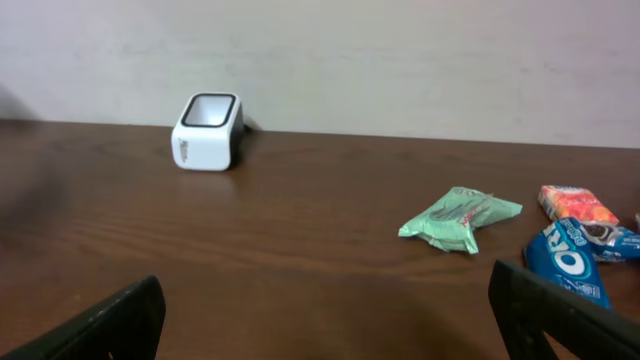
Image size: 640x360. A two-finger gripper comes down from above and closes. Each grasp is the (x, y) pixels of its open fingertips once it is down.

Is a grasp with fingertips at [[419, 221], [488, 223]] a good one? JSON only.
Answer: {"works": false, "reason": "too_narrow"}

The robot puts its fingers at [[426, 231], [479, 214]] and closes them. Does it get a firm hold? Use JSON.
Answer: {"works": false, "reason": "too_narrow"}

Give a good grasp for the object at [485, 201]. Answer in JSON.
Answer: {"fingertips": [[422, 208], [489, 238]]}

